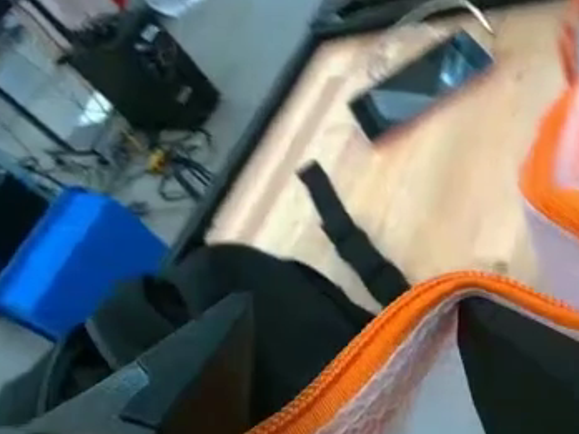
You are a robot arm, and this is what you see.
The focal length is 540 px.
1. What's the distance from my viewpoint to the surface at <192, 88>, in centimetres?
264.7 centimetres
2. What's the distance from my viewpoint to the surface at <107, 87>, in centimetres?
271.5 centimetres
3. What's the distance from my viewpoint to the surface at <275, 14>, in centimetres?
306.0 centimetres
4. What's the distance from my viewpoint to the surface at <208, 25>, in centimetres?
351.2 centimetres
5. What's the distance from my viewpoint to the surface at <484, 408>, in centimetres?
9.1 centimetres
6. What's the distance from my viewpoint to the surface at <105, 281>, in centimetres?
161.1 centimetres
